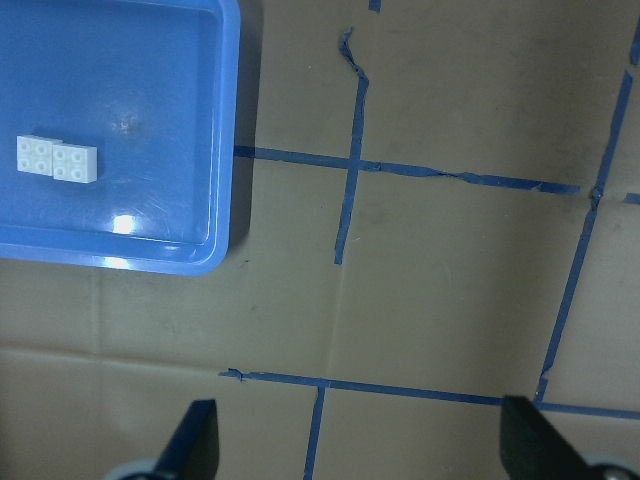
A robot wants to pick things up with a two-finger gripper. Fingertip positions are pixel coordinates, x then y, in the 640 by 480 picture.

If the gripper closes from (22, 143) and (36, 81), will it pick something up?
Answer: No

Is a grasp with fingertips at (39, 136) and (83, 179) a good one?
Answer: No

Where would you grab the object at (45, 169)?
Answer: [[60, 186], [63, 129]]

